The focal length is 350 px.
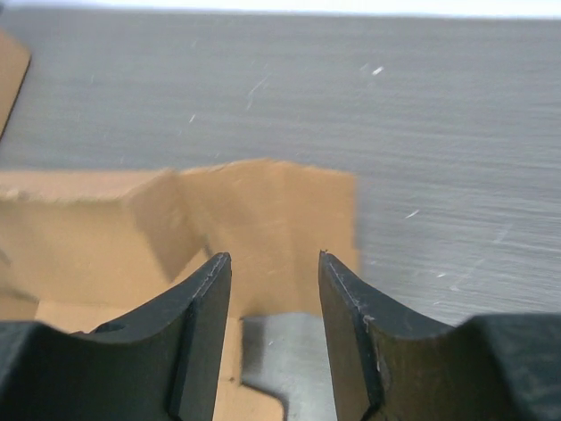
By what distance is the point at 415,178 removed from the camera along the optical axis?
0.406m

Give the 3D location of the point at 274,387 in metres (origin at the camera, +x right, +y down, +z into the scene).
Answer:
(-0.006, 0.175, 0.341)

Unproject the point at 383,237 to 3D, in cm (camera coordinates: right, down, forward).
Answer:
(11.3, 3.0, 38.5)

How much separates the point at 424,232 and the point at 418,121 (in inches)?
5.69

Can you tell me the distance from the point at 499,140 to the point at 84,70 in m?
0.609

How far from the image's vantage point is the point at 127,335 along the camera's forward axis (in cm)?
6.4

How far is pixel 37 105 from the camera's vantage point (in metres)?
0.544

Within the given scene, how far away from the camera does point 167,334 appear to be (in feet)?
0.223

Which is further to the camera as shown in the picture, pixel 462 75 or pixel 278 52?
pixel 278 52

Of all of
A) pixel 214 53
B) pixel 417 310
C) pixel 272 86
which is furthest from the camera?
pixel 214 53

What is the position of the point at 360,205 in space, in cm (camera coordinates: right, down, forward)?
(9.2, -0.6, 40.3)

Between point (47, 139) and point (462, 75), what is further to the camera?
point (47, 139)

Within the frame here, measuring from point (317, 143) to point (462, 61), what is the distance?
221 mm

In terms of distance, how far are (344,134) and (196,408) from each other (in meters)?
0.399

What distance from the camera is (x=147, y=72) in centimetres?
53.6

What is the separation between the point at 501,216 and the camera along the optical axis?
0.376 metres

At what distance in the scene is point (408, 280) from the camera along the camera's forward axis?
364 millimetres

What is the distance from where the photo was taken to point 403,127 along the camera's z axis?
1.425 feet

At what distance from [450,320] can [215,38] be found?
502 mm

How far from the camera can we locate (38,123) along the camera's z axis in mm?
529

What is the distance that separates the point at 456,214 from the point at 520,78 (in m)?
0.206

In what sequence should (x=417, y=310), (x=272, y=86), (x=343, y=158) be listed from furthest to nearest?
(x=272, y=86), (x=343, y=158), (x=417, y=310)

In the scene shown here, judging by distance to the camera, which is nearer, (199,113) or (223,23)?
(199,113)
